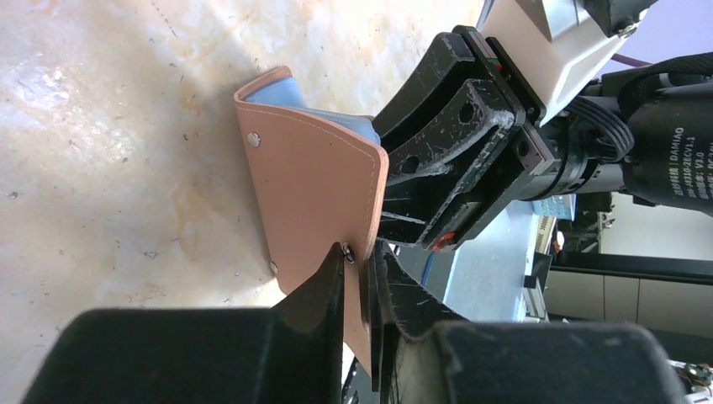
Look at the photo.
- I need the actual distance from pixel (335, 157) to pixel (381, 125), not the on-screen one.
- ~5.9 centimetres
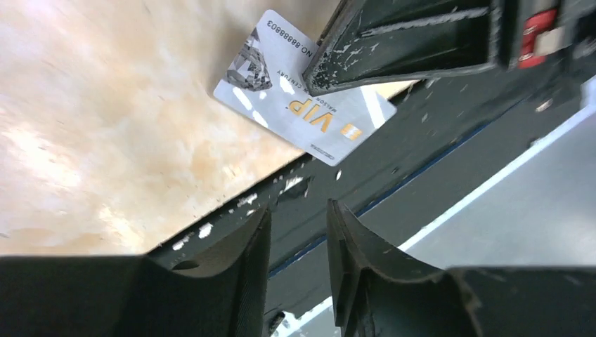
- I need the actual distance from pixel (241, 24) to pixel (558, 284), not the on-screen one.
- ~16.5 centimetres
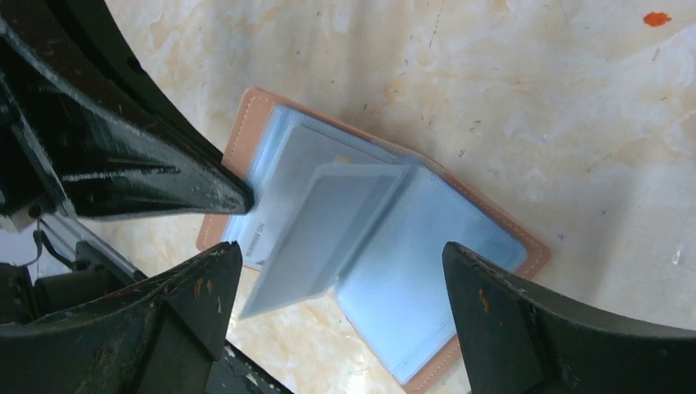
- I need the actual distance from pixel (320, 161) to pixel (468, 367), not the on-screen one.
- ~10.0 centimetres
